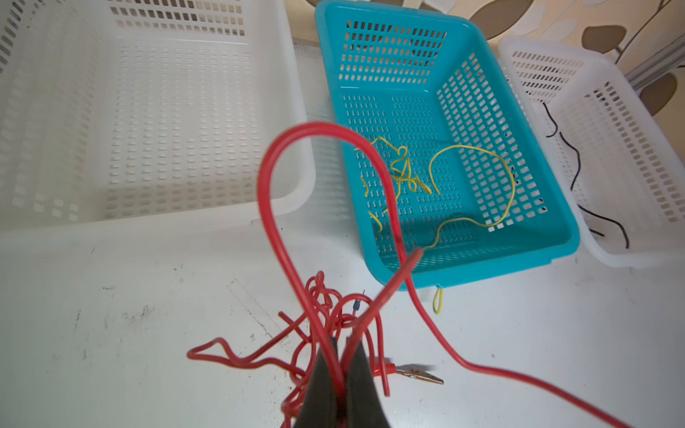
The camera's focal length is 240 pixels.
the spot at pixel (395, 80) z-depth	41 centimeters
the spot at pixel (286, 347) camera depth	26 centimeters
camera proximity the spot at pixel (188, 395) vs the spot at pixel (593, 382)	the spot at pixel (188, 395)
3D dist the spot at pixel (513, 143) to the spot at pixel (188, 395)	46 centimeters
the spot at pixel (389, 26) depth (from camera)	34 centimeters
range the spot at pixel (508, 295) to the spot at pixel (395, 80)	36 centimeters
